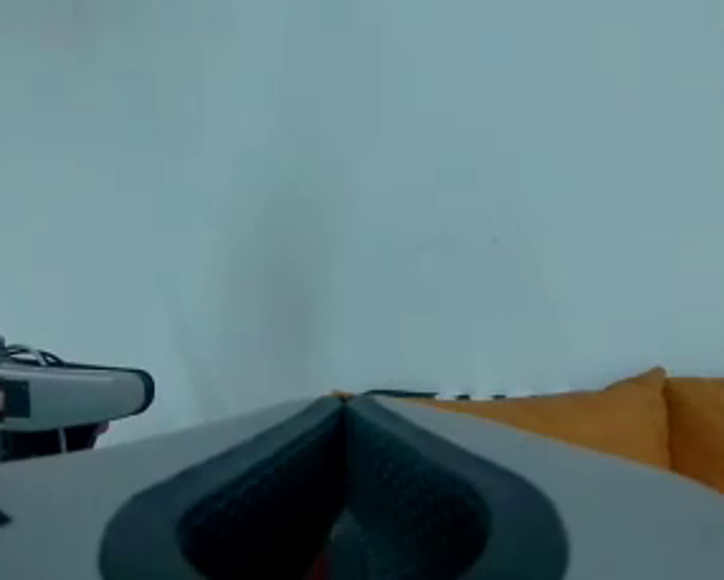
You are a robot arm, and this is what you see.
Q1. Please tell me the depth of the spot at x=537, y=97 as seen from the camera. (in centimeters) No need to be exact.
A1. Approximately 47 cm.

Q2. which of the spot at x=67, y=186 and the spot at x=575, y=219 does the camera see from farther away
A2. The farther one is the spot at x=67, y=186.

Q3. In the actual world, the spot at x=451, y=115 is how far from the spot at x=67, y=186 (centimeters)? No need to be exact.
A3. ~98 cm

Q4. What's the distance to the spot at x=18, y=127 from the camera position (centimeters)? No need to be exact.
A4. Close to 72 cm.

